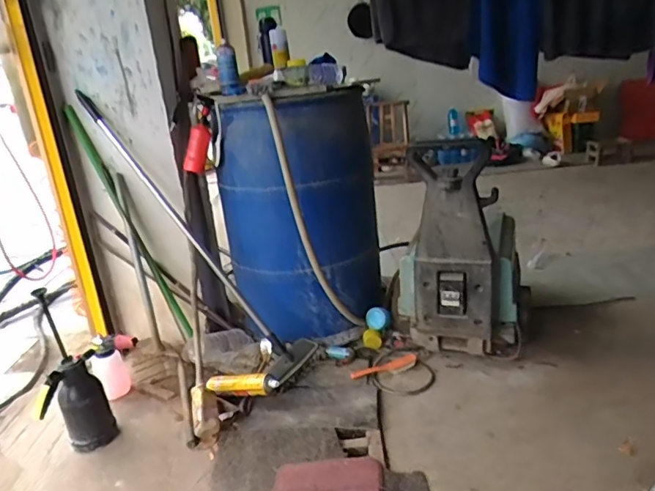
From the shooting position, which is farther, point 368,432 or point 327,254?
point 327,254

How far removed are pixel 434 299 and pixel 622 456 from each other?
0.637 m

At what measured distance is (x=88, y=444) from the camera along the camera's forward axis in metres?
1.507

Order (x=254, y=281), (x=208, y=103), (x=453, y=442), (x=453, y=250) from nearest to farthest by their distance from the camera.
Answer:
1. (x=453, y=442)
2. (x=453, y=250)
3. (x=208, y=103)
4. (x=254, y=281)

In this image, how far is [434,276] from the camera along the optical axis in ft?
5.282

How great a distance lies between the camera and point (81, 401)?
1479mm

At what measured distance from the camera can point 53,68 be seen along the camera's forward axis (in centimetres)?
165.3

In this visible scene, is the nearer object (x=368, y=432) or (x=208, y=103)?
(x=368, y=432)

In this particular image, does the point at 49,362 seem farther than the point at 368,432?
Yes

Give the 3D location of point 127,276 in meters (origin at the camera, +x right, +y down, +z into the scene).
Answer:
(-0.725, 0.113, 1.866)

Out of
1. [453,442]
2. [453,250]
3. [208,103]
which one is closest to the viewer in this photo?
[453,442]

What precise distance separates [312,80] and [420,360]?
101.6 centimetres

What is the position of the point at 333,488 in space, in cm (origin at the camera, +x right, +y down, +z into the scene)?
(1.5, 60.2, 127.7)

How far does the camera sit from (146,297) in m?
1.883

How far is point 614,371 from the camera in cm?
158.4

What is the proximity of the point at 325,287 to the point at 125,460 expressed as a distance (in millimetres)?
787

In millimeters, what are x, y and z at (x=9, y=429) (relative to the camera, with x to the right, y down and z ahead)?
(-1063, 617, 1725)

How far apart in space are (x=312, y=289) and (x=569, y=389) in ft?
2.815

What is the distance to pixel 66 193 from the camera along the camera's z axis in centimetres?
173.8

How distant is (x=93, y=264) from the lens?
1.873 meters

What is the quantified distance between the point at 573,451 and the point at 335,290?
865mm

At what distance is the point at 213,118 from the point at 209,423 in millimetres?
978

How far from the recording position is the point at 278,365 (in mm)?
1818
